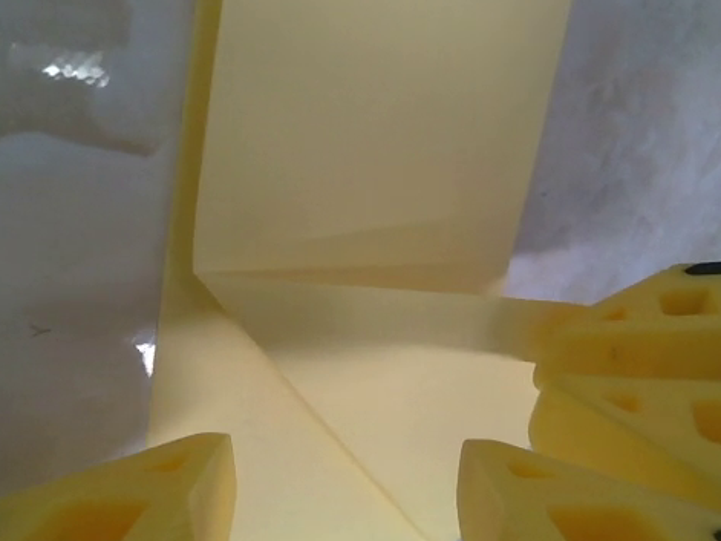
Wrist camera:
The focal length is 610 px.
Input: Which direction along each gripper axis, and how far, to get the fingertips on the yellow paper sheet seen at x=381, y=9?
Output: Right by 0.2 in; up by 2.5 in; forward by 1.8 in.
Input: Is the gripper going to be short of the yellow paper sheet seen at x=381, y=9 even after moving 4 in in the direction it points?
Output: No.
